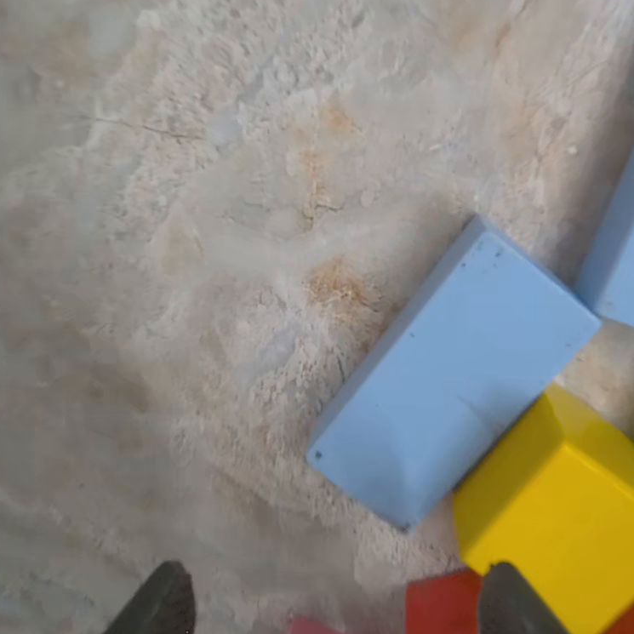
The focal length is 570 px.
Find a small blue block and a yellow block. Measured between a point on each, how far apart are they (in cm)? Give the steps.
Small blue block: pixel (489, 330), depth: about 10.7 cm
Yellow block: pixel (562, 504), depth: about 9.9 cm
Gap in the image plane: about 2.9 cm
Depth gap = 10.7 - 9.9 = 0.8 cm
Distance = sqrt(gap in the image plane^2 + depth gap^2) = sqrt(2.9^2 + 0.8^2) = 3.0 cm
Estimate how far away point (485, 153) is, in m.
0.113
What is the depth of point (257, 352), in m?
0.129
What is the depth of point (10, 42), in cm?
11.9
